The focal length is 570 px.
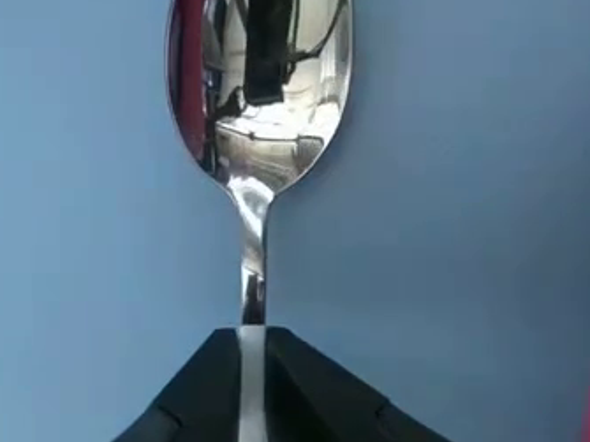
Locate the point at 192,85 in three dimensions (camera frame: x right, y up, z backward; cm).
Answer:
(-2.0, 2.5, -10.7)

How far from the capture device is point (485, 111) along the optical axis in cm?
11.4

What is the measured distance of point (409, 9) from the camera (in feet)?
0.380

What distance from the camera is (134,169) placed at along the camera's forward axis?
0.127m

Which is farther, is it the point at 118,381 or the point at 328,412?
the point at 118,381

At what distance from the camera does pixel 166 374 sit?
0.127 meters

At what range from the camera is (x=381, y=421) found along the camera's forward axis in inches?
2.69

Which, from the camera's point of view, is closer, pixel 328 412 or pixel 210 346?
pixel 328 412

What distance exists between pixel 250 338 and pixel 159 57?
0.221ft

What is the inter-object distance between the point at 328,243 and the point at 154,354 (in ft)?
0.156

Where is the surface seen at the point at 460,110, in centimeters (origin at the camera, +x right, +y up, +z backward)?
(3.0, 2.1, -11.5)

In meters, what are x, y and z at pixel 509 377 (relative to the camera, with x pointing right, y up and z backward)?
(0.040, -0.030, -0.114)

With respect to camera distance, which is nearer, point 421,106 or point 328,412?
point 328,412

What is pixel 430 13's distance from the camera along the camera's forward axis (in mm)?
115

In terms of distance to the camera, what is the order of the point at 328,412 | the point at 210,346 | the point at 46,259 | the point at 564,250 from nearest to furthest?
the point at 328,412
the point at 210,346
the point at 564,250
the point at 46,259

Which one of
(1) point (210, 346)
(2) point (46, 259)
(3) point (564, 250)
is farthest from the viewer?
(2) point (46, 259)

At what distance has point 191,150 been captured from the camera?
0.355ft

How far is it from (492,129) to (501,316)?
0.114 feet

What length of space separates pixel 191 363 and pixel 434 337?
0.054 m

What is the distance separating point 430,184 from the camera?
116 millimetres

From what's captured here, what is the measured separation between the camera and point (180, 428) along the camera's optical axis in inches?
2.43

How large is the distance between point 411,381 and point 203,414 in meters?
0.062

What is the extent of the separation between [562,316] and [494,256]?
1.6cm
